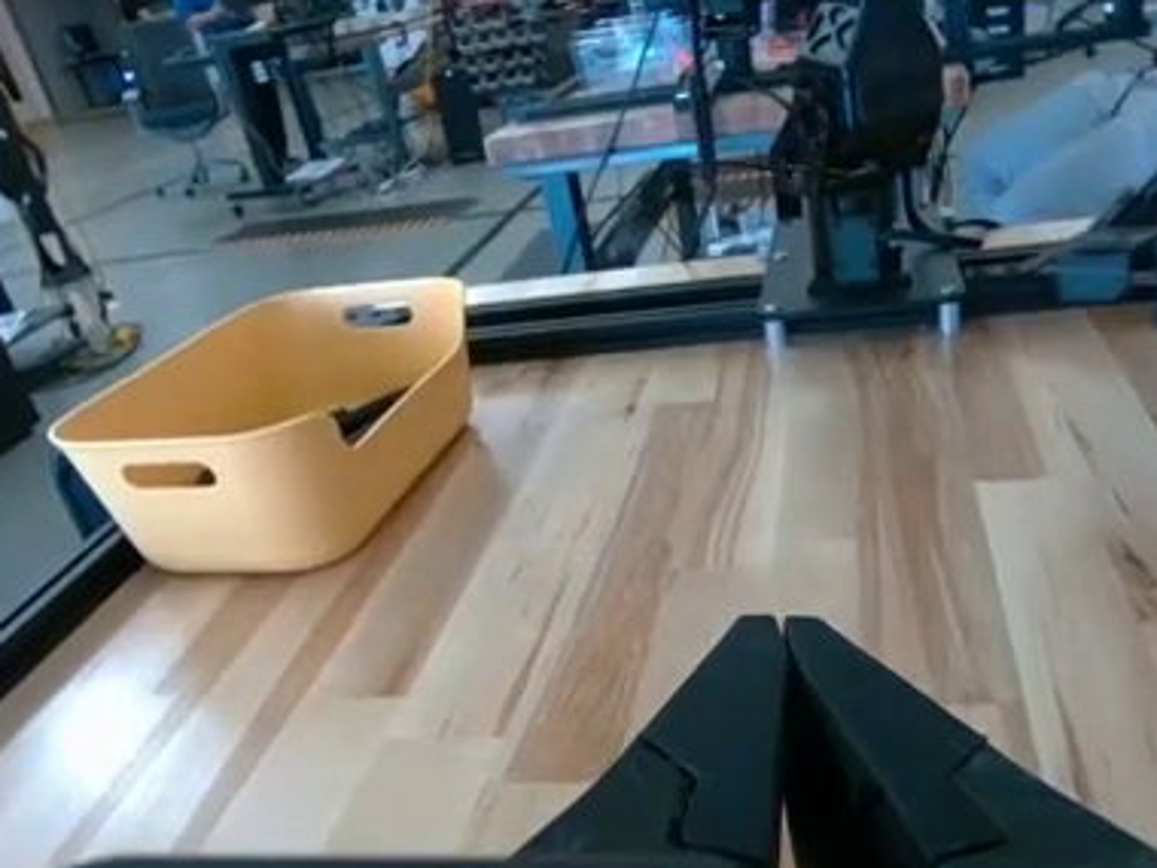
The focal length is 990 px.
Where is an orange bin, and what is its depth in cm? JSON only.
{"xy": [248, 476], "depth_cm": 42.6}
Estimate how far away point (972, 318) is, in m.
0.613
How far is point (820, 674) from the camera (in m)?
0.088
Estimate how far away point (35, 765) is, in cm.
36.7
